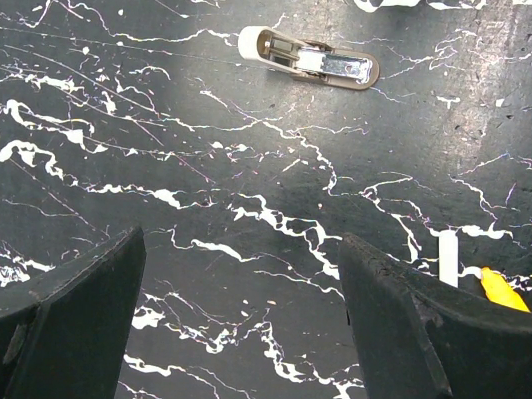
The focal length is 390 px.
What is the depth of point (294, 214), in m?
0.334
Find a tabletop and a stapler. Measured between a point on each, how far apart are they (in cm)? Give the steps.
Tabletop: at (491, 50), depth ~ 27.9 cm
Stapler: at (309, 58), depth ~ 29.1 cm
Difference in the image plane ~ 13.0 cm
Depth difference = 29.1 - 27.9 = 1.2 cm
Straight-line distance = sqrt(difference in the image plane**2 + depth difference**2) = sqrt(13.0**2 + 1.2**2) = 13.1 cm
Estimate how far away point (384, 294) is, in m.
0.099
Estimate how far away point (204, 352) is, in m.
0.376
